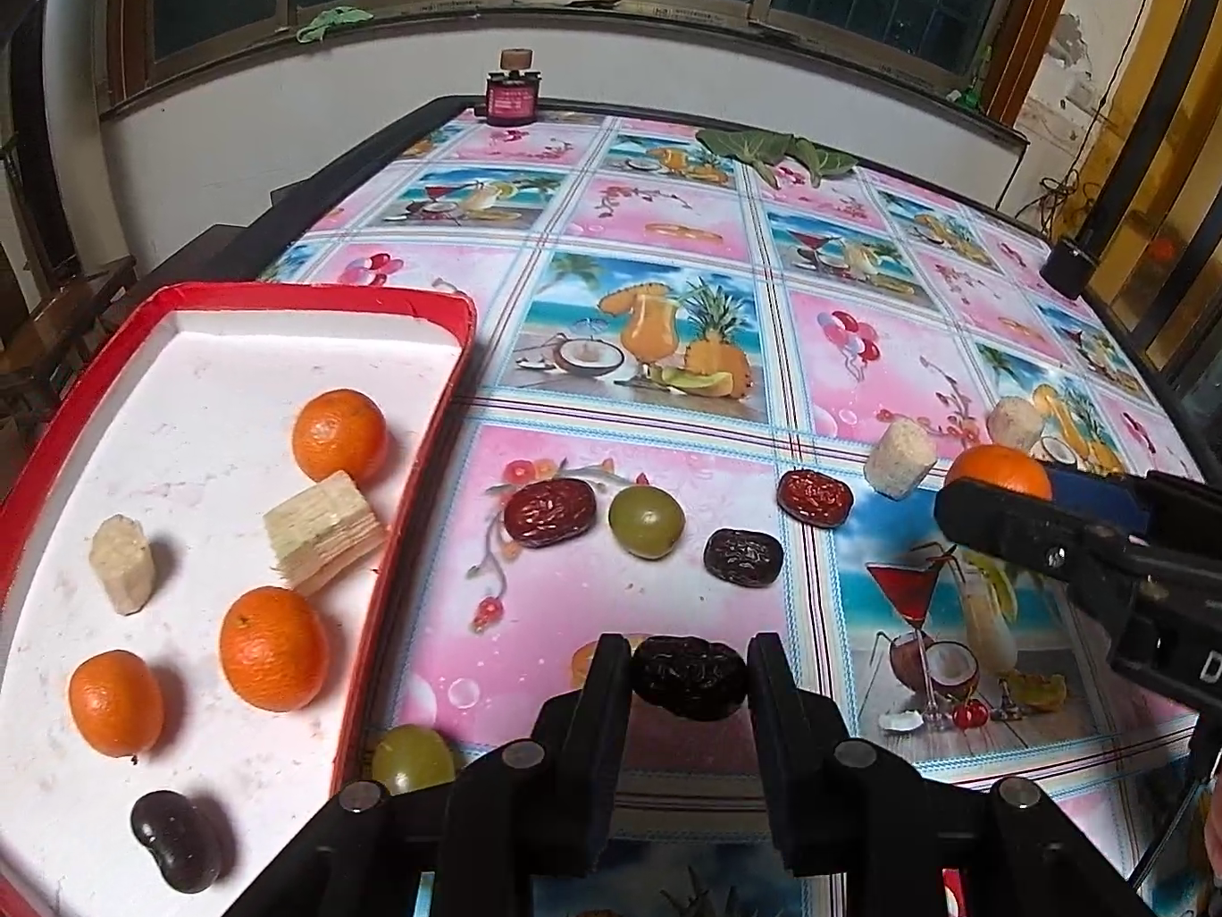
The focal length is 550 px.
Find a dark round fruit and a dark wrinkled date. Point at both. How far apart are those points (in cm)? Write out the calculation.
Dark round fruit: pixel (697, 678), depth ≈ 11.4 cm
Dark wrinkled date: pixel (548, 513), depth ≈ 17.8 cm
Gap across the image ≈ 5.9 cm
Depth gap = 17.8 - 11.4 = 6.4 cm
Distance = sqrt(gap across the image^2 + depth gap^2) = sqrt(5.9^2 + 6.4^2) = 8.7 cm
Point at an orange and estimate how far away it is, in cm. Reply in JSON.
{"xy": [270, 638], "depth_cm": 11.2}
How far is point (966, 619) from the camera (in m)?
0.203
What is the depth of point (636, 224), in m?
0.346
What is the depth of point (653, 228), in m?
0.347
